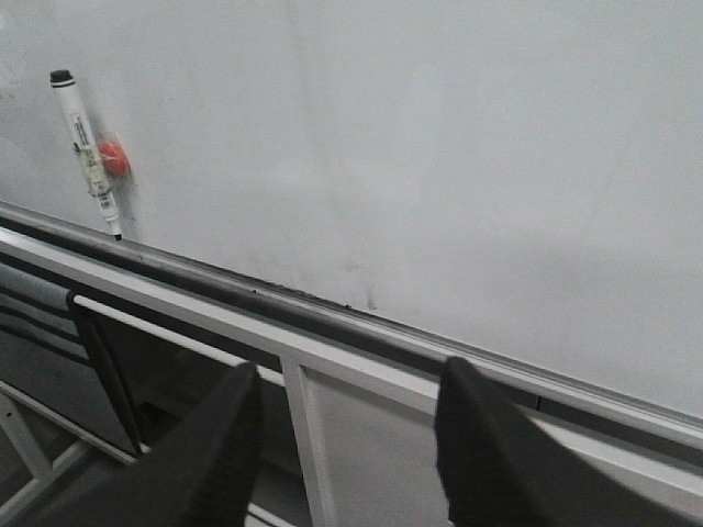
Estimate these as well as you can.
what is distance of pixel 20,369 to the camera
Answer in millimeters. 802mm.
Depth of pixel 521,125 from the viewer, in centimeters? 24.4cm.
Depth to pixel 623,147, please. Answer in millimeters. 227mm.
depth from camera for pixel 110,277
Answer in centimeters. 51.9cm.
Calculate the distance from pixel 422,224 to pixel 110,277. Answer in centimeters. 35.2cm.
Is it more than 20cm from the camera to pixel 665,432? Yep.
